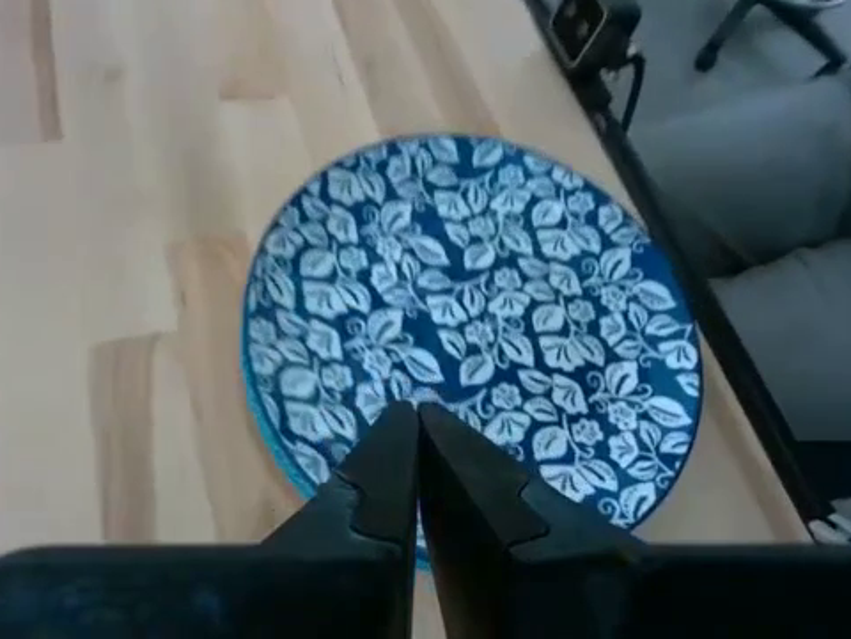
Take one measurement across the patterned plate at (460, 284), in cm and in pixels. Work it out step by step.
True size ~ 20.9 cm
Opposite edges: (244, 300), (698, 347)
Size in the image = sqrt((698 - 244)**2 + (347 - 300)**2) = 456 px
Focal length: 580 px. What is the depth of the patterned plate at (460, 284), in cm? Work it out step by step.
Depth = focal length * true size / size in the image = 580 * 20.9 / 456 = 26.6 cm
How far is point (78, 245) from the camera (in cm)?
28.6
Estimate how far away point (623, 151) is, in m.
0.356
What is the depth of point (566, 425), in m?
0.254
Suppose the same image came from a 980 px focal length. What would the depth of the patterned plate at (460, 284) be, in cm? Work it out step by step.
Depth = focal length * true size / size in the image = 980 * 20.9 / 456 = 44.9 cm
